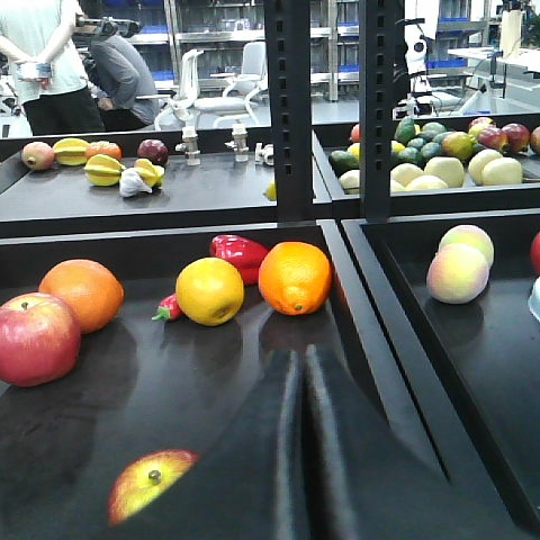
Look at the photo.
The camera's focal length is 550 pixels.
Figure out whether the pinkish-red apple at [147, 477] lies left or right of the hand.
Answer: Left
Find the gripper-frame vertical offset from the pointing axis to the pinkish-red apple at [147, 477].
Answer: Down by 20.3 cm
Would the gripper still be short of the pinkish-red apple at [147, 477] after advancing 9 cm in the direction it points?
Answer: Yes
